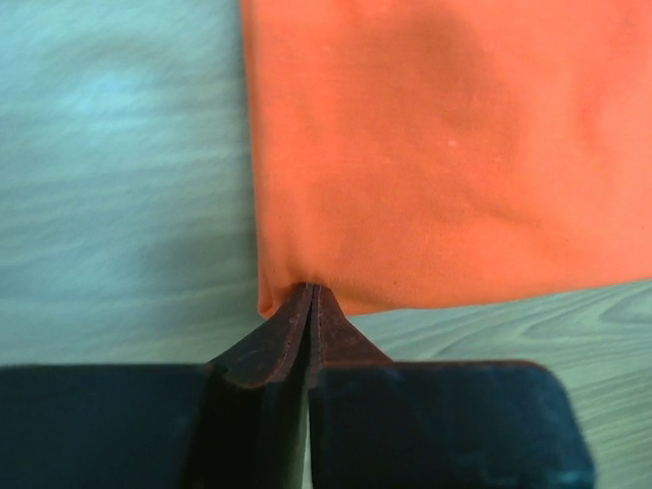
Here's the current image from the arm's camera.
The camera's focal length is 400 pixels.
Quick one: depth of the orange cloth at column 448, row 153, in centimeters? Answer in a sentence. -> In camera coordinates, the orange cloth at column 448, row 153 has a depth of 14.8 centimeters.
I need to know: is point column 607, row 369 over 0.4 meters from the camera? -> no
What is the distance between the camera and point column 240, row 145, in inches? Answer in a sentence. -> Point column 240, row 145 sits 5.1 inches from the camera.
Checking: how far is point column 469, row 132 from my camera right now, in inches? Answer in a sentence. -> In camera coordinates, point column 469, row 132 has a depth of 5.8 inches.
